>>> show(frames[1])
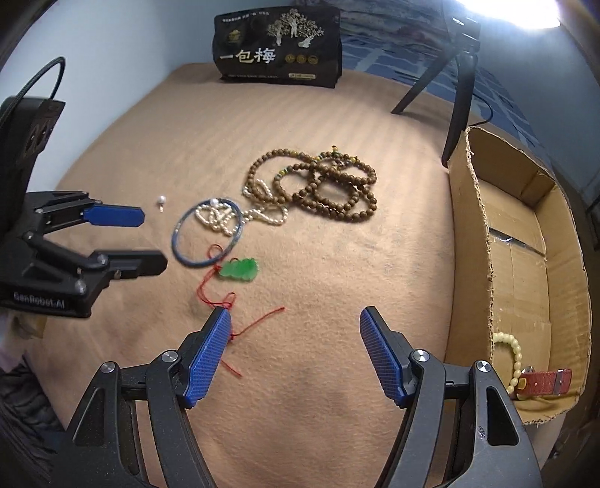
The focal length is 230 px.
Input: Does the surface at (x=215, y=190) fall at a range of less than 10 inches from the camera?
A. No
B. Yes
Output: B.
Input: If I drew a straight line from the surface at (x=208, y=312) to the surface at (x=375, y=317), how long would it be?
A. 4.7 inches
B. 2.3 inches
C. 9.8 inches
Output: A.
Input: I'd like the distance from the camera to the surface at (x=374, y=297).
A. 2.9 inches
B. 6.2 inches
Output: B.
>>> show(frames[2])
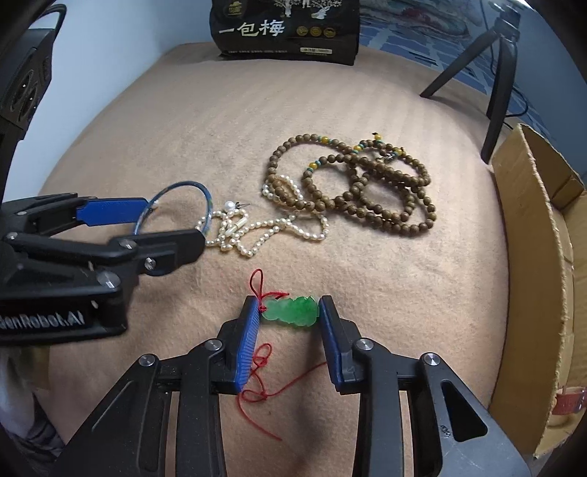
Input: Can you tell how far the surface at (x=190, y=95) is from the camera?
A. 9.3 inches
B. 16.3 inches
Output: A.
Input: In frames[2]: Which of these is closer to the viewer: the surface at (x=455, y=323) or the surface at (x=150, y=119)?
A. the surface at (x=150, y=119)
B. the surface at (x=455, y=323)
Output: B.
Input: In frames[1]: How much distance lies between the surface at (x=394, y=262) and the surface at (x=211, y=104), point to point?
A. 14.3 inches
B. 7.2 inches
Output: A.
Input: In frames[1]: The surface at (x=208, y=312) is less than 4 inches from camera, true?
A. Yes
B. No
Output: B.
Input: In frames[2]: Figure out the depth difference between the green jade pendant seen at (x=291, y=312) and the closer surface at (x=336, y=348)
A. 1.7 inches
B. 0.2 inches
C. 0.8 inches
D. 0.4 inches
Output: A.
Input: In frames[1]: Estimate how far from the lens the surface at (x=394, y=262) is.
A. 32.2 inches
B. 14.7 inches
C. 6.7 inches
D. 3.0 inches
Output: C.
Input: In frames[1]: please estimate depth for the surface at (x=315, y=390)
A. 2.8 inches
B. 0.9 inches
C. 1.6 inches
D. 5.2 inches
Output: D.
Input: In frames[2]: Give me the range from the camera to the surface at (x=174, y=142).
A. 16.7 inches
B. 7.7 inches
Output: B.
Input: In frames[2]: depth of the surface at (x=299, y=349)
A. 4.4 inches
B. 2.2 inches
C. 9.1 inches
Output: A.
